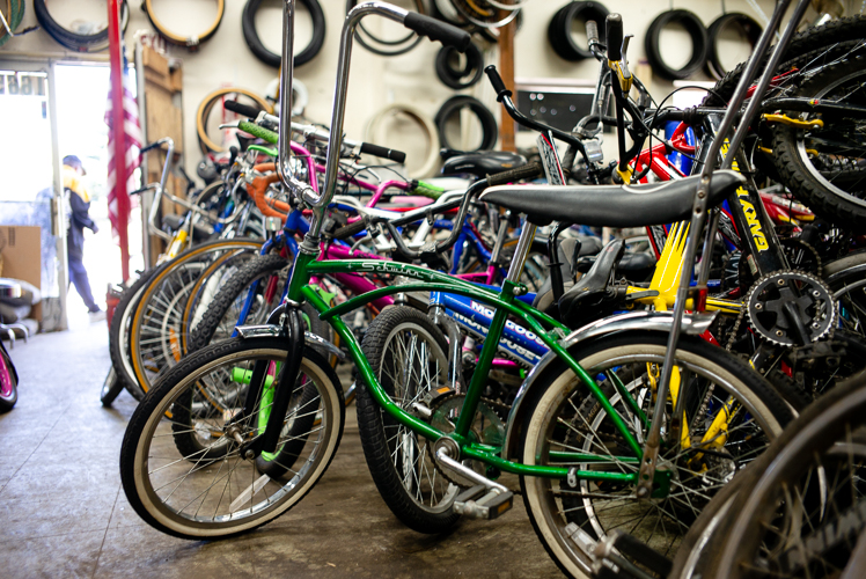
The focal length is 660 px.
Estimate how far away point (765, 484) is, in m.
0.92
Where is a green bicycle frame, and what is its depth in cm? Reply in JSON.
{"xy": [483, 367], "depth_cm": 139.7}
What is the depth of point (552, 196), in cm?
126.9
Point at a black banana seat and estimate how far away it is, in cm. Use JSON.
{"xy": [611, 200], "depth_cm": 121.2}
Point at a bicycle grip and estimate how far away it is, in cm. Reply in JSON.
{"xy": [438, 30], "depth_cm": 132.6}
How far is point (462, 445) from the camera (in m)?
1.40
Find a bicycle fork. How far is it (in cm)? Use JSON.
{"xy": [279, 391], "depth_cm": 148.5}
